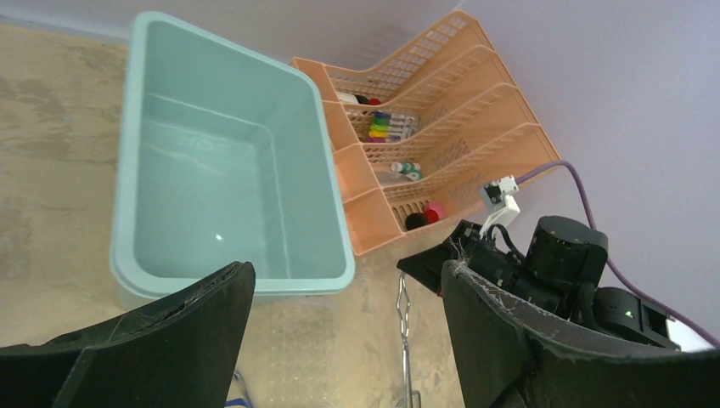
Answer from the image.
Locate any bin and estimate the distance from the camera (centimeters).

column 127, row 169, 27.4 centimetres

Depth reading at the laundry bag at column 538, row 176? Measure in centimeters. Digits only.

laundry bag not visible

